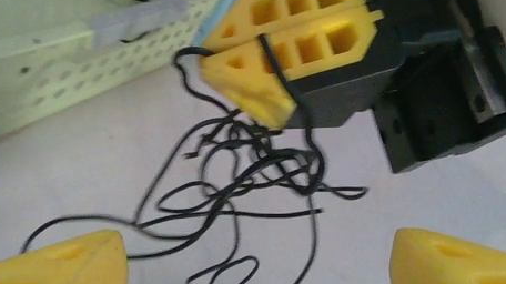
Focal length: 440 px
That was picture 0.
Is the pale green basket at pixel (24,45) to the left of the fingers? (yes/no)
yes
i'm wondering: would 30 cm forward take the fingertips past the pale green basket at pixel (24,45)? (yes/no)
yes
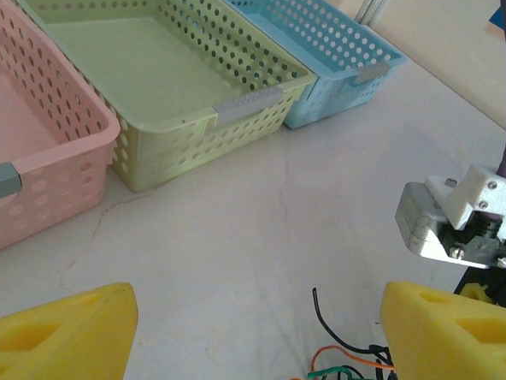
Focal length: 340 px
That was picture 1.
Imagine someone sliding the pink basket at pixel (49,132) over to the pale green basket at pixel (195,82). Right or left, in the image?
right
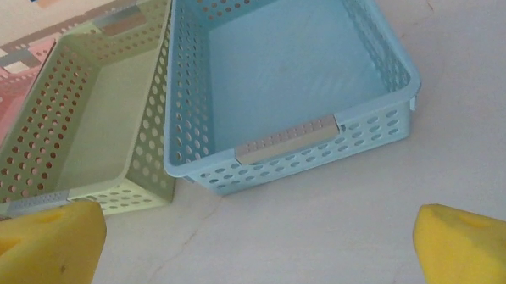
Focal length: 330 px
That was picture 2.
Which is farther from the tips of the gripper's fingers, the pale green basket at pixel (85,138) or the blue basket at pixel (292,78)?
the pale green basket
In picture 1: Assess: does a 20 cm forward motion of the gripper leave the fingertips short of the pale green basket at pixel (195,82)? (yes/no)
yes
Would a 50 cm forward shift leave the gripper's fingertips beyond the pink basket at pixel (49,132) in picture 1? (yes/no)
yes
